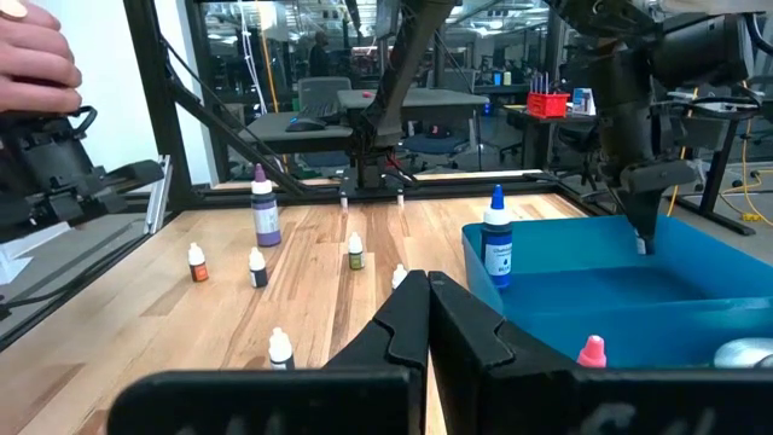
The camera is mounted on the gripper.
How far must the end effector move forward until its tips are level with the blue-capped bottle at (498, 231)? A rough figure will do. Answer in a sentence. The forward distance from the fingertips along the gripper's pointing direction to the blue-capped bottle at (498, 231) is 0.30 m.
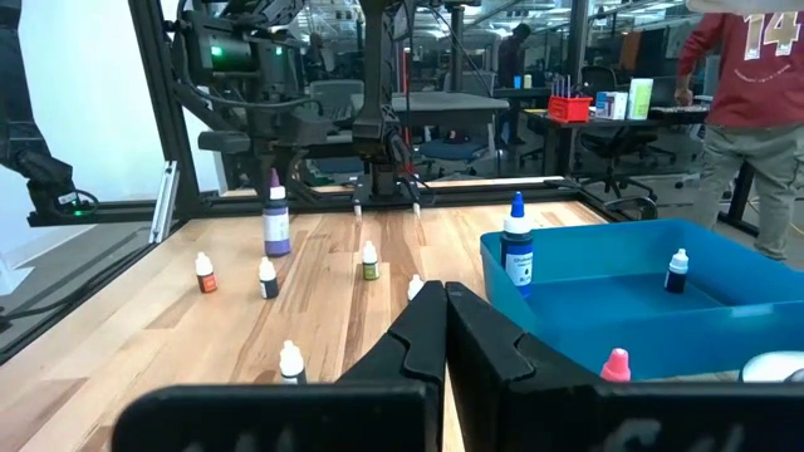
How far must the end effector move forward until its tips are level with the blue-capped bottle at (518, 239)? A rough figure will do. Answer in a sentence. The forward distance from the fingertips along the gripper's pointing direction to the blue-capped bottle at (518, 239) is 0.30 m.
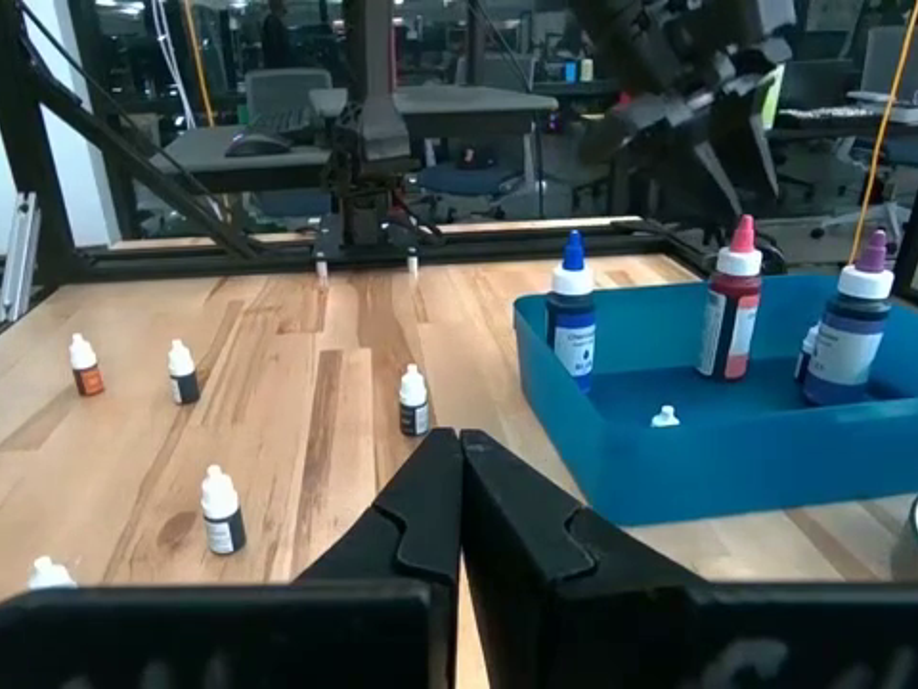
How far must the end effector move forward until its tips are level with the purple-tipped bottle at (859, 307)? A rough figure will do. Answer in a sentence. The forward distance from the fingertips along the gripper's pointing direction to the purple-tipped bottle at (859, 307) is 0.28 m.
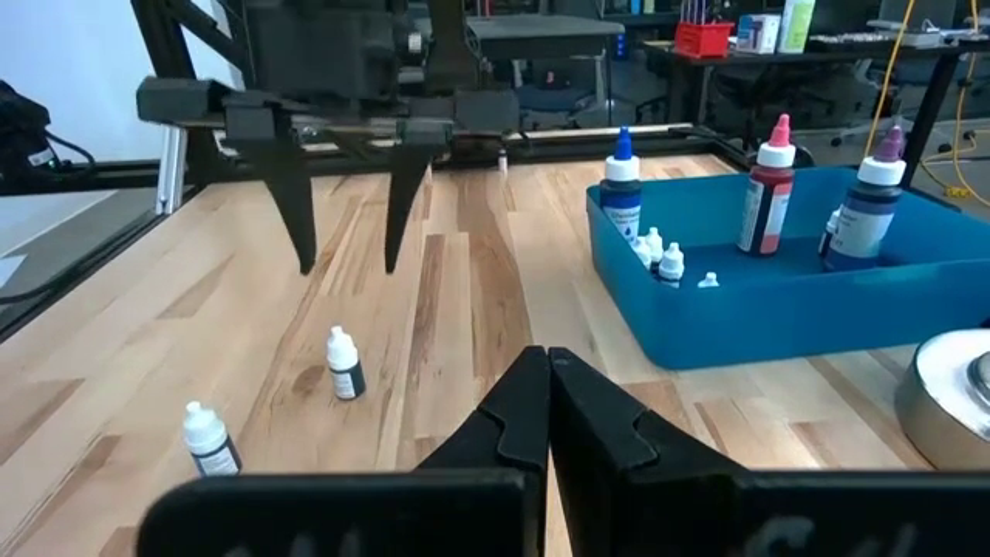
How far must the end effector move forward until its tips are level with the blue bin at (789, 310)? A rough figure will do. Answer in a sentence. The forward distance from the fingertips along the gripper's pointing direction to the blue bin at (789, 310) is 0.18 m.
